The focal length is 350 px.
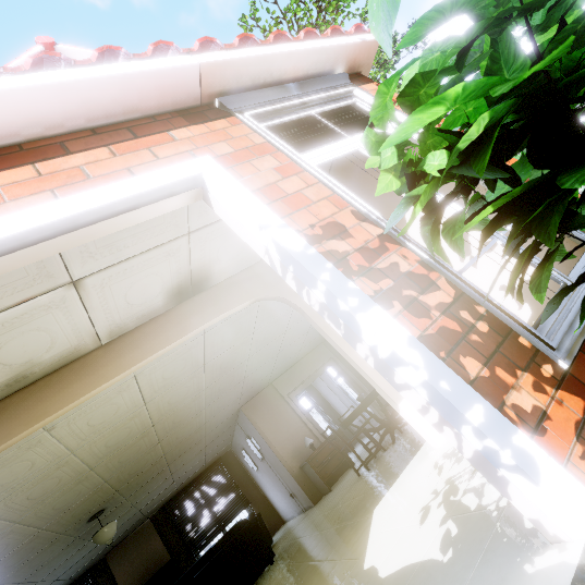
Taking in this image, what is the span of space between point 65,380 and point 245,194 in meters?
2.58

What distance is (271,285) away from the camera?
13.8 ft

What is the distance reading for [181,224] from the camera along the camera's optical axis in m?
2.97

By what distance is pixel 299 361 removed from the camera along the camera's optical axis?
10.3 meters

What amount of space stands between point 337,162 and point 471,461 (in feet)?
10.8

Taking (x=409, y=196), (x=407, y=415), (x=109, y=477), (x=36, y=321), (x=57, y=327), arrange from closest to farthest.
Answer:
(x=409, y=196)
(x=36, y=321)
(x=57, y=327)
(x=407, y=415)
(x=109, y=477)

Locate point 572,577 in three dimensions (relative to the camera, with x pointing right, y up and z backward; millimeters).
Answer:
(815, -826, -1097)

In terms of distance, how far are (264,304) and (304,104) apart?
340cm

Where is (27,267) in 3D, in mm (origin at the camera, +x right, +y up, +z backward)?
(-1751, 172, -2246)

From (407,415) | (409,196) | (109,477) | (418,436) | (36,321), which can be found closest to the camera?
(409,196)

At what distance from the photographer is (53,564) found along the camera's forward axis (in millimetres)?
7324

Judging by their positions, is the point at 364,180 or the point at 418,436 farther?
the point at 418,436

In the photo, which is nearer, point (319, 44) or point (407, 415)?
point (319, 44)

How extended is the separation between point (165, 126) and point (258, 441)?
870 cm

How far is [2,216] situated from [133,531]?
39.3ft

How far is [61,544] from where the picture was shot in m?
6.76

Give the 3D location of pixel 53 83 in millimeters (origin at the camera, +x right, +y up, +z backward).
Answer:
(-1221, 1074, -1683)

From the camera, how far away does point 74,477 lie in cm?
512

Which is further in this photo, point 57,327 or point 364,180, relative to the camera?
point 364,180

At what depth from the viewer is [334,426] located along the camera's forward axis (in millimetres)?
13425

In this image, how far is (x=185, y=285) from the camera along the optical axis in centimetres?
365

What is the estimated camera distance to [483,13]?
162cm

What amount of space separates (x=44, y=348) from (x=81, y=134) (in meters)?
1.86
